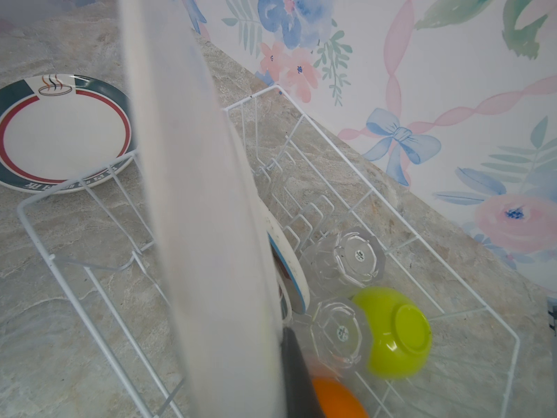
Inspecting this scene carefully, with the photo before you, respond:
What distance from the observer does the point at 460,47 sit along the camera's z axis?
13.74 inches

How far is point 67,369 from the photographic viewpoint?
0.243 m

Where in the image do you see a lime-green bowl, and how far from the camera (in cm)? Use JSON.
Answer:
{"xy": [397, 333], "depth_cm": 28.1}

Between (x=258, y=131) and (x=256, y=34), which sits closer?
(x=258, y=131)

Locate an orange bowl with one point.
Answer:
(336,398)

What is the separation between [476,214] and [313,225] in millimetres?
360

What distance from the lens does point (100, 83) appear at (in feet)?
1.192

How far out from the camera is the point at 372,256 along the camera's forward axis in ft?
0.927

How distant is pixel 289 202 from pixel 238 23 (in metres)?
0.377

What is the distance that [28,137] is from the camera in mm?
314

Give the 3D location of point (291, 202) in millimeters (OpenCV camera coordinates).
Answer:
(21, -11, 416)

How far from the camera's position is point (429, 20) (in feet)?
1.139

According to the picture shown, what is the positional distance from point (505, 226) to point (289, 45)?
55.0 cm

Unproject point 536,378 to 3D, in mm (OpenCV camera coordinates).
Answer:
(446, 273, 419)

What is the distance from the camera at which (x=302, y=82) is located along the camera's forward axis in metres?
0.503

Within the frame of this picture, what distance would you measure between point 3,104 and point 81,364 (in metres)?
0.339

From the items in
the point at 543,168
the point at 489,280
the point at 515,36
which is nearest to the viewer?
the point at 515,36

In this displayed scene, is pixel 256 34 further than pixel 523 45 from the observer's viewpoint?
Yes

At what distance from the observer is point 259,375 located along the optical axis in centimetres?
6.8
